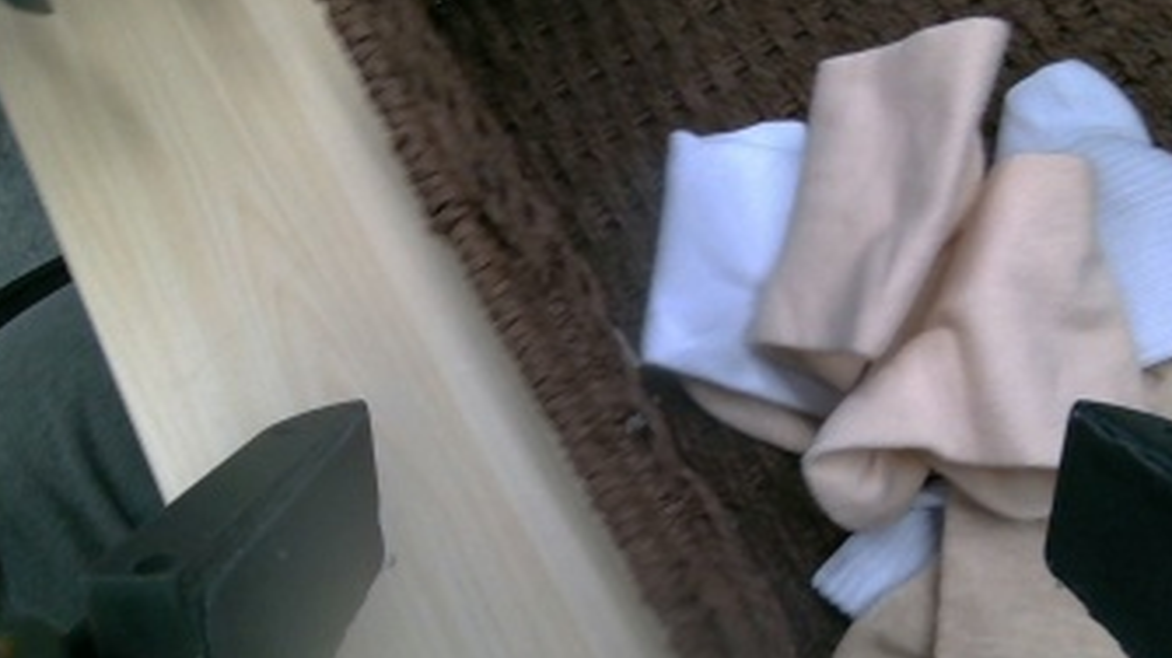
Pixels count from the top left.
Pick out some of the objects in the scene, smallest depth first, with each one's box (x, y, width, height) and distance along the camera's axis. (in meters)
1. beige sock: [805, 154, 336, 374]; 0.186 m
2. beige sock: [756, 18, 252, 370]; 0.200 m
3. white sock: [812, 483, 133, 137]; 0.213 m
4. beige sock: [682, 378, 140, 74]; 0.231 m
5. white sock: [644, 122, 196, 294]; 0.232 m

